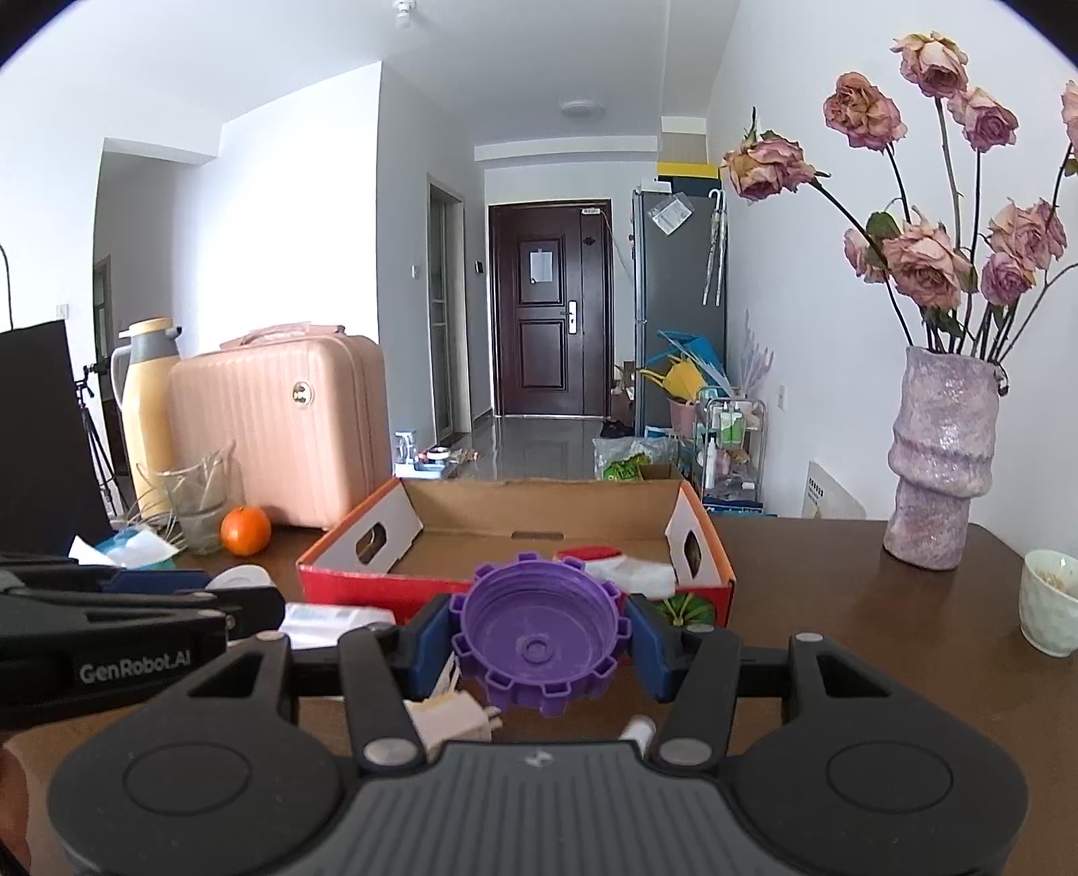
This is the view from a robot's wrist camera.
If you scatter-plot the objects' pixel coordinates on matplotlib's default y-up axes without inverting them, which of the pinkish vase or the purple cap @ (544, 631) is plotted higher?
The purple cap.
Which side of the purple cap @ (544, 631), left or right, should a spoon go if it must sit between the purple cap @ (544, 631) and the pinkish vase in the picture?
Right.
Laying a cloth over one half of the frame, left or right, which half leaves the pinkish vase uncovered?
Left.
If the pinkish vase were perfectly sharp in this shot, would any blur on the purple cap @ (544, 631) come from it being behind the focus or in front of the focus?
In front of the focus.
